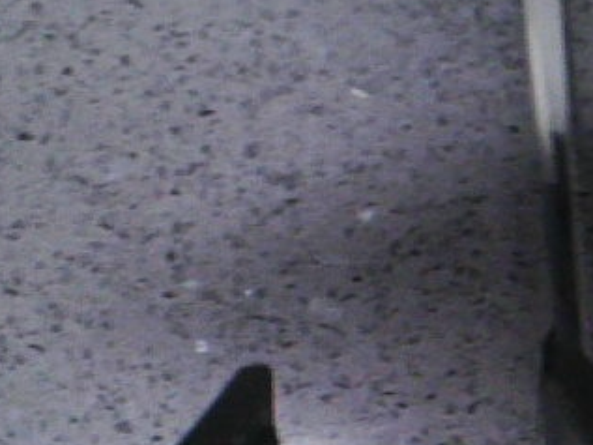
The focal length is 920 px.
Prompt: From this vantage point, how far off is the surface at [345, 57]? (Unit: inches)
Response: Maybe 8.2 inches.

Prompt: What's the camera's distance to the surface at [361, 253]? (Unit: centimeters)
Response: Depth: 20.6 centimeters.

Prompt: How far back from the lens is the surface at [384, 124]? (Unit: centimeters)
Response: I'd estimate 20.7 centimeters.

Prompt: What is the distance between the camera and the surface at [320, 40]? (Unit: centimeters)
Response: Roughly 20.9 centimeters.

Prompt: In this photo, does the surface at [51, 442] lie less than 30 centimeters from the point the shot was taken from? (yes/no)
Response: yes

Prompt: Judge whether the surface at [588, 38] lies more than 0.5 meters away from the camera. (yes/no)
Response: no

